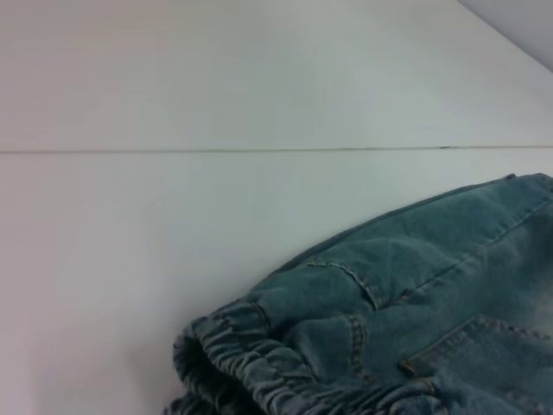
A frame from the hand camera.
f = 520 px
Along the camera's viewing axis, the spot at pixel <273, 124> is 21 inches out.
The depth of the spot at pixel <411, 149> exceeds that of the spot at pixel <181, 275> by 9 inches.
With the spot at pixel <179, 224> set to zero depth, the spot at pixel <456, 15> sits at 27 inches.
